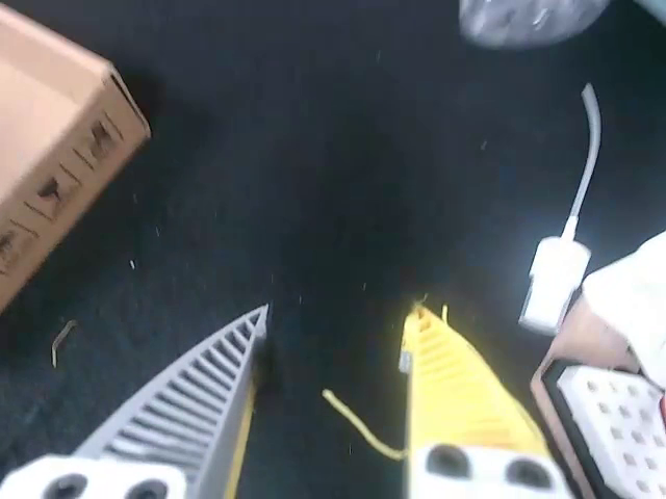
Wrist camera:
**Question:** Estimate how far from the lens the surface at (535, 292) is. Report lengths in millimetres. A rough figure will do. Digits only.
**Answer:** 235

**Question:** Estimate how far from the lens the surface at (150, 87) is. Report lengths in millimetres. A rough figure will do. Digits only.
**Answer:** 293

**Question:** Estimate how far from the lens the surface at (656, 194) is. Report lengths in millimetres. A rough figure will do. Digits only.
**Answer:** 253

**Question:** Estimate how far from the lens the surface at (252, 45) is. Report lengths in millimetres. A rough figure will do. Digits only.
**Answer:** 302

